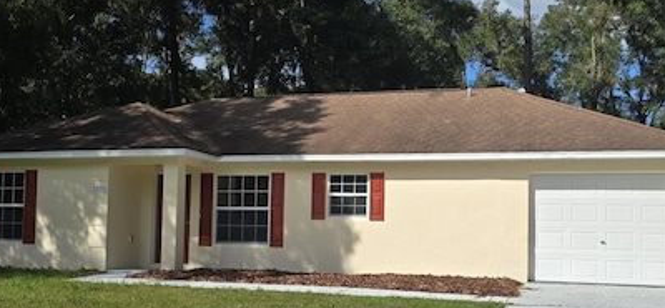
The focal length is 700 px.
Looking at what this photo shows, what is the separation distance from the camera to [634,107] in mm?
42778

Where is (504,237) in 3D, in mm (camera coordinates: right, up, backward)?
(3240, -1564, -13074)

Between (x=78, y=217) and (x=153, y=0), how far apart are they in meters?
15.9

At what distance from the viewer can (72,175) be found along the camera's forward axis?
1430 cm

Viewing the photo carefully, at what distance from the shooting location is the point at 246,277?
12.9m

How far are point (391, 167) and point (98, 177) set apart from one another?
228 inches

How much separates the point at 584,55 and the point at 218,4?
77.6 ft

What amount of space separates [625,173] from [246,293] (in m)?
7.10

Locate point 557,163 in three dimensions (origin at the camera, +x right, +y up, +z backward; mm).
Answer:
(4151, -184, -12828)

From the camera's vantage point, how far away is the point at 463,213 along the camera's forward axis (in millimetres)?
13382

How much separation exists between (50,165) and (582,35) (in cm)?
3637

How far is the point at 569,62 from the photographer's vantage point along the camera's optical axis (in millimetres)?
45336

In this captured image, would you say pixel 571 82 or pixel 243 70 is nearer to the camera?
pixel 243 70

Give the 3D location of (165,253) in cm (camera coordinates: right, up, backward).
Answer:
(-322, -193, -1361)

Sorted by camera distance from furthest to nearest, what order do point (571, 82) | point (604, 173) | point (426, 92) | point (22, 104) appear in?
point (571, 82)
point (22, 104)
point (426, 92)
point (604, 173)

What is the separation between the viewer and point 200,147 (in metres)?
14.3

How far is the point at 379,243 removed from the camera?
45.3 feet

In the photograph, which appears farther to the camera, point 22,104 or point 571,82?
point 571,82

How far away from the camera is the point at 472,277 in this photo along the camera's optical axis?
13.1 m

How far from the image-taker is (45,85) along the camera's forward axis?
2392 centimetres

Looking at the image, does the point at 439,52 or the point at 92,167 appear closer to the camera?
the point at 92,167

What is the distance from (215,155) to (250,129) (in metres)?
1.92

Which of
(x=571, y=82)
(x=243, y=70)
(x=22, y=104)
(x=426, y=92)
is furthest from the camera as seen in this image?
(x=571, y=82)
